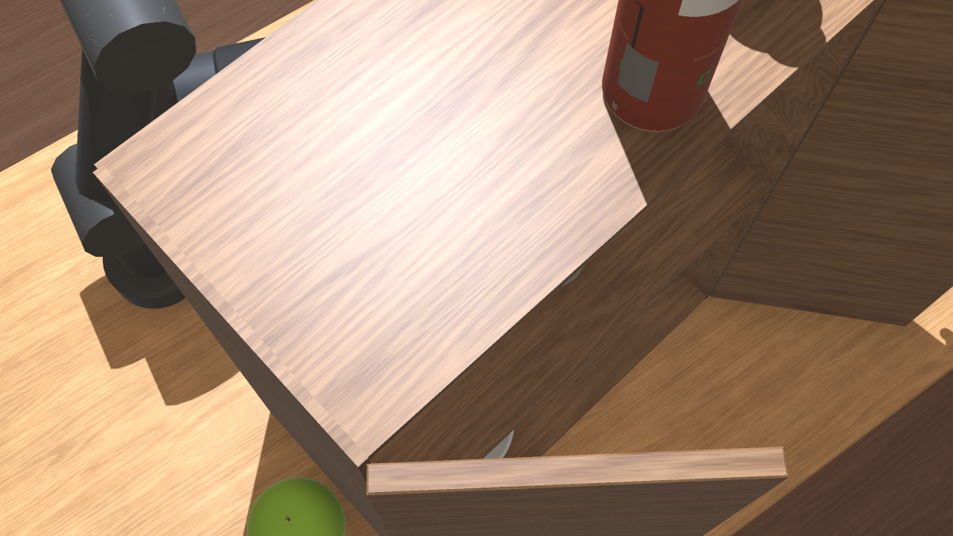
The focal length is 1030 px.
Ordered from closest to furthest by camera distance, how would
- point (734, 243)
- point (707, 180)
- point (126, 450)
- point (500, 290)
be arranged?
point (500, 290) → point (707, 180) → point (734, 243) → point (126, 450)

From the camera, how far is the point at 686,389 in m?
0.974

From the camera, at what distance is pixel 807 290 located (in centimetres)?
95.5

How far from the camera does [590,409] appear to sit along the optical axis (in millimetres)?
966

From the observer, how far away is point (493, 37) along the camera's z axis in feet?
1.798

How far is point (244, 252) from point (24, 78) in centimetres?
157.6

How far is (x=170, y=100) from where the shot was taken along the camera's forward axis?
0.868 m

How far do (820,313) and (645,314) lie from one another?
0.169 meters

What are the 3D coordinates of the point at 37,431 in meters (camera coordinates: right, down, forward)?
(-0.407, 0.151, 0.958)

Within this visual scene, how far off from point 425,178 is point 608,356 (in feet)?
1.652

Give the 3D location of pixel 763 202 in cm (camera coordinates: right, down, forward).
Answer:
(22.5, -5.1, 81.2)

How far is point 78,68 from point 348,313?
5.205 feet

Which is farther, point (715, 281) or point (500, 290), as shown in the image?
point (715, 281)

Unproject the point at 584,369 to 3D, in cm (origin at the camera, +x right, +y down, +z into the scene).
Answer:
(10.2, 9.6, 97.5)

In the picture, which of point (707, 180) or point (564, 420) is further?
point (564, 420)

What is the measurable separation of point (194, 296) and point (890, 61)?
431mm

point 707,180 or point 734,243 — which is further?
point 734,243

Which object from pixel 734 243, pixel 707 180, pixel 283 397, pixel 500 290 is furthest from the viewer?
pixel 734 243

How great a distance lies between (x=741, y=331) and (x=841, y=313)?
0.097 metres

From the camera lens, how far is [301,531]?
0.850 meters

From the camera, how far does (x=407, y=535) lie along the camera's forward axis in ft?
1.906

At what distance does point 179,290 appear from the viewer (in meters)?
0.984

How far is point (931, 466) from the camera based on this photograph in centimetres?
160.6
